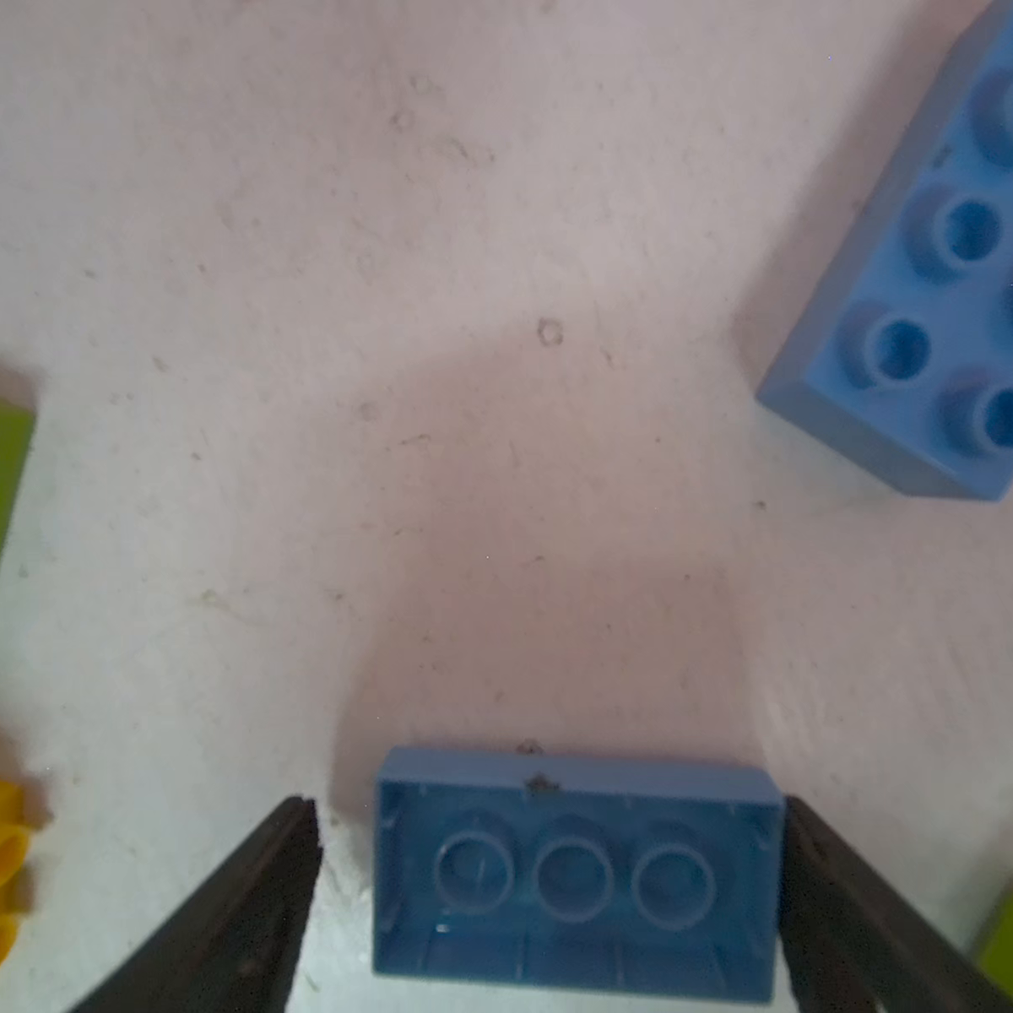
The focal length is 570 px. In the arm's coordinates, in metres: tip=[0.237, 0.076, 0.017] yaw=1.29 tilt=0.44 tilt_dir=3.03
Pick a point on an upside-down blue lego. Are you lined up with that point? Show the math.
Upside-down blue lego: at (576, 875)
Going straight down, the gripper lands at: (526, 828)
Offset right in the picture ≈ 0.008 m
Offset up in the picture ≈ -0.007 m
Picture right, in the arm's axes = (cos(yaw), sin(yaw)) = (cos(1.29), sin(1.29)) = (0.277, 0.961)
Picture up, in the arm's axes = (-sin(yaw), cos(yaw)) = (-0.961, 0.277)
Move = offset right × picture right + offset up × picture up = 0.008 × (0.277, 0.961) + (-0.007) × (-0.961, 0.277) = (0.009, 0.006) m
Target = tip + move = (0.237, 0.076) + (0.009, 0.006) = (0.246, 0.082) m
Distance to move = √(0.009² + 0.006²) = 0.011 m
Lined up (within 0.02 m)? 0.011 < 0.02, so yes
